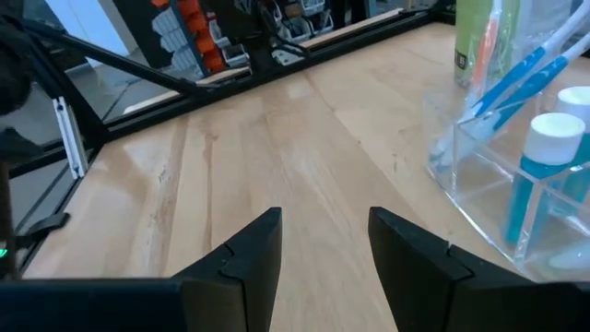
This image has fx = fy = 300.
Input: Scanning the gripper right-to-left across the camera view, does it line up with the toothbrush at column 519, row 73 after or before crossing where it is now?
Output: before
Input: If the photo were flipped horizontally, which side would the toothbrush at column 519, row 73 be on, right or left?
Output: left
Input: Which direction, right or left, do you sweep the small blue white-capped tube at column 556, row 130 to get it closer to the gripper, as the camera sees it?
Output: left
